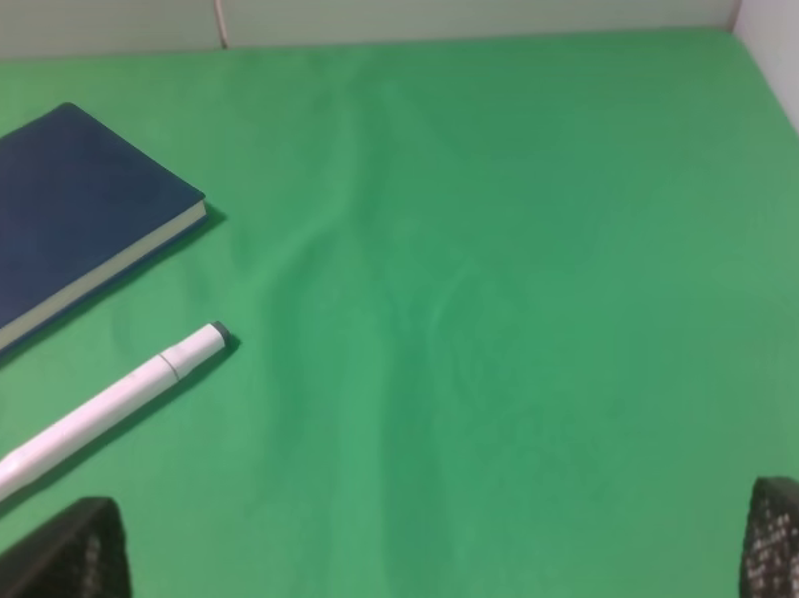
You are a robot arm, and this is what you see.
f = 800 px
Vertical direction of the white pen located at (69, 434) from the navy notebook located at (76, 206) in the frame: down
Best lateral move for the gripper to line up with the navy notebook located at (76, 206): left.
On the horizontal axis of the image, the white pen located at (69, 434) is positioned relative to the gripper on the left.
